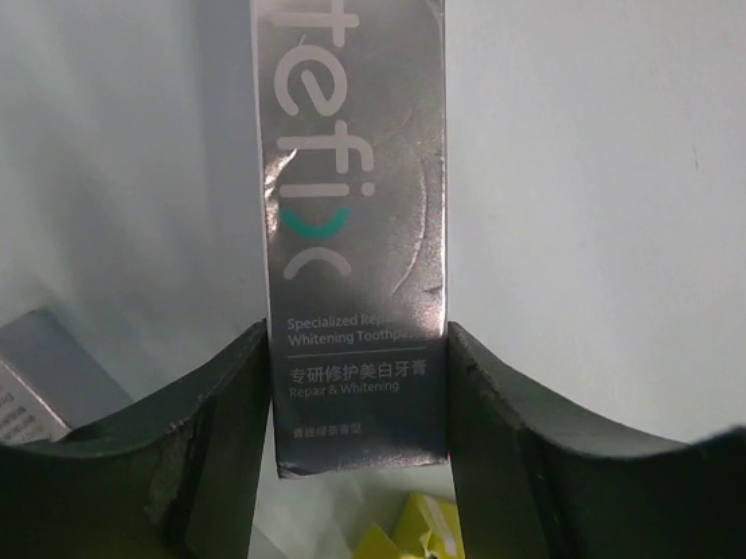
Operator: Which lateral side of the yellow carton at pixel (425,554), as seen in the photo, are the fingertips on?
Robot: Left.
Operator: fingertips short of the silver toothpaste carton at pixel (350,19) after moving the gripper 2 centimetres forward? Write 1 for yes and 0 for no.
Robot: 1
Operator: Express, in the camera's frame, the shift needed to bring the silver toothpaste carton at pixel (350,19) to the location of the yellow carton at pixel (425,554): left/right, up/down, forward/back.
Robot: 2.0 centimetres right, 13.5 centimetres down, 3.2 centimetres forward.
